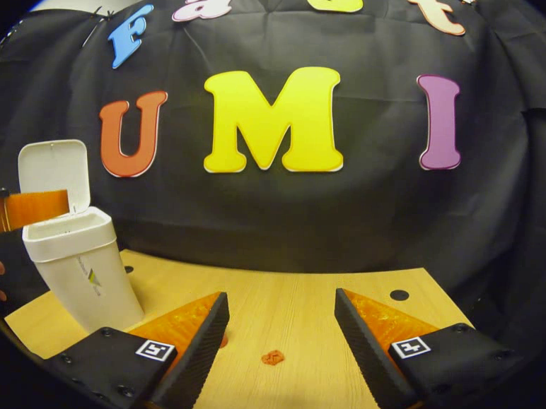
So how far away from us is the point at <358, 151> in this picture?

0.522 m.

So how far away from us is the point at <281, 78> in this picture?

0.508 m.

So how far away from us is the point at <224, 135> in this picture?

0.565 m.

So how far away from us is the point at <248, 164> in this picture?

0.575 m.

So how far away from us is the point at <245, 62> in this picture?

0.512 m.

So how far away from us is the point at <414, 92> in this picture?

0.453 m.

